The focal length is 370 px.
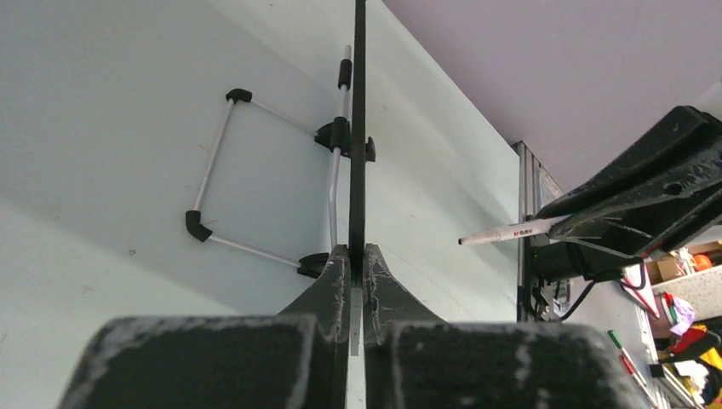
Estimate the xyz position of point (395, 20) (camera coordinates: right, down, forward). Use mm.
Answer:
(56, -325, 645)

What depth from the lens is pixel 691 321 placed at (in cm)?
288.2

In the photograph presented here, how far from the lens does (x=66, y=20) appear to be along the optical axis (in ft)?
0.915

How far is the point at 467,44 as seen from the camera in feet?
2.256

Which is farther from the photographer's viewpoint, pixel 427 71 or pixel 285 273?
pixel 427 71

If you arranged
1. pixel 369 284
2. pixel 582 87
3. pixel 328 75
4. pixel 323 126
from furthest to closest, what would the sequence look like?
1. pixel 582 87
2. pixel 328 75
3. pixel 323 126
4. pixel 369 284

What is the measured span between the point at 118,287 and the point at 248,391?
0.846 ft

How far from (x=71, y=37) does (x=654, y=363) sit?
114.7 cm

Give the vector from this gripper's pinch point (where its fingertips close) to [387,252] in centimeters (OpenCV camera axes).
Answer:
(2.9, 3.4, 26.2)

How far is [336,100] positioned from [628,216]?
0.325 meters

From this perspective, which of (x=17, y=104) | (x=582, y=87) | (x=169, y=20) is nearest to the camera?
(x=17, y=104)

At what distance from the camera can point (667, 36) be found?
0.591 m

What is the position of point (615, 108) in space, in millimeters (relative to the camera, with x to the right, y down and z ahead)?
(483, -184, 694)

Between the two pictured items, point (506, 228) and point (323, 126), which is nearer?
point (506, 228)

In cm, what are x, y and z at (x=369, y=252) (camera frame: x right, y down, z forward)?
(0.2, 1.7, 12.7)

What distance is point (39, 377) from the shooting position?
198 mm

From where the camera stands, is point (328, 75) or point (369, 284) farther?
point (328, 75)

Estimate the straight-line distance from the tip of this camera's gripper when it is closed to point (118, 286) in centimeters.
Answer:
18.4

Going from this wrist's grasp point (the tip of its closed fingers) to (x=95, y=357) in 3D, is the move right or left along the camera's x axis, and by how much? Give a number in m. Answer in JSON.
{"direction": "left", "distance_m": 0.022}

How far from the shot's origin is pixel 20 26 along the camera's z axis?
0.257 metres

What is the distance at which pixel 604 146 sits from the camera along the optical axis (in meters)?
0.755

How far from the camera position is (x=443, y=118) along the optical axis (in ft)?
2.035

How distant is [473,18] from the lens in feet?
2.143

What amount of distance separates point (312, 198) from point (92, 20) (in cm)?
23.2

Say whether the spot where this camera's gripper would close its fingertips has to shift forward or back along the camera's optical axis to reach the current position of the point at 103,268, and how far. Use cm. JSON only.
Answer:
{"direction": "forward", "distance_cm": 8.6}

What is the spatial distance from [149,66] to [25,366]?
0.233m

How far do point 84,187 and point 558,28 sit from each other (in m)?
0.711
